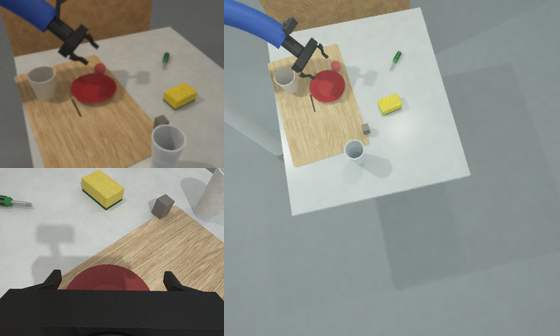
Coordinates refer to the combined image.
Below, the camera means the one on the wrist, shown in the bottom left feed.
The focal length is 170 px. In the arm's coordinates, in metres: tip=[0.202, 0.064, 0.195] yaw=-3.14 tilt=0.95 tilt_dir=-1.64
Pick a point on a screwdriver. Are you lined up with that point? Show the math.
Screwdriver: at (10, 202)
Going straight down, the gripper lands at: (103, 307)
Gap right in the image ≈ -0.206 m
Gap up in the image ≈ 0.206 m
Image right, in the arm's axes = (cos(yaw), sin(yaw)) = (cos(-3.14), sin(-3.14)) = (-1.000, -0.002)
Image up, in the arm's axes = (-sin(yaw), cos(yaw)) = (0.002, -1.000)
Move = gap right · image right + gap up · image up = -0.206 · (-1.000, -0.002) + 0.206 · (0.002, -1.000) = (0.206, -0.206) m
New position = tip + move = (0.202, 0.064) + (0.206, -0.206) = (0.408, -0.142) m
Distance to move = √(0.206² + (-0.206)²) = 0.291 m
Lined up (within 0.02 m)? 0.291 ≥ 0.02, so no
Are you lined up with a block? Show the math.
Block: at (162, 206)
Going straight down, the gripper lands at: (103, 307)
Gap right in the image ≈ 0.116 m
Gap up in the image ≈ 0.209 m
Image right, in the arm's axes = (cos(yaw), sin(yaw)) = (cos(-3.14), sin(-3.14)) = (-1.000, -0.002)
Image up, in the arm's axes = (-sin(yaw), cos(yaw)) = (0.002, -1.000)
Move = gap right · image right + gap up · image up = 0.116 · (-1.000, -0.002) + 0.209 · (0.002, -1.000) = (-0.116, -0.209) m
New position = tip + move = (0.202, 0.064) + (-0.116, -0.209) = (0.086, -0.145) m
Distance to move = √((-0.116)² + (-0.209)²) = 0.239 m
Lined up (within 0.02 m)? 0.239 ≥ 0.02, so no
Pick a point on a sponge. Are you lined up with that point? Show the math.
Sponge: at (102, 189)
Going straight down, the gripper lands at: (103, 307)
Gap right in the image ≈ -0.014 m
Gap up in the image ≈ 0.246 m
Image right, in the arm's axes = (cos(yaw), sin(yaw)) = (cos(-3.14), sin(-3.14)) = (-1.000, -0.002)
Image up, in the arm's axes = (-sin(yaw), cos(yaw)) = (0.002, -1.000)
Move = gap right · image right + gap up · image up = -0.014 · (-1.000, -0.002) + 0.246 · (0.002, -1.000) = (0.014, -0.246) m
New position = tip + move = (0.202, 0.064) + (0.014, -0.246) = (0.216, -0.182) m
Distance to move = √(0.014² + (-0.246)²) = 0.246 m
Lined up (within 0.02 m)? 0.246 ≥ 0.02, so no
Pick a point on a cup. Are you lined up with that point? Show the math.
Cup: at (211, 198)
Going straight down, the gripper lands at: (103, 307)
Gap right in the image ≈ 0.214 m
Gap up in the image ≈ 0.219 m
Image right, in the arm's axes = (cos(yaw), sin(yaw)) = (cos(-3.14), sin(-3.14)) = (-1.000, -0.002)
Image up, in the arm's axes = (-sin(yaw), cos(yaw)) = (0.002, -1.000)
Move = gap right · image right + gap up · image up = 0.214 · (-1.000, -0.002) + 0.219 · (0.002, -1.000) = (-0.214, -0.219) m
New position = tip + move = (0.202, 0.064) + (-0.214, -0.219) = (-0.012, -0.155) m
Distance to move = √((-0.214)² + (-0.219)²) = 0.306 m
Lined up (within 0.02 m)? 0.306 ≥ 0.02, so no
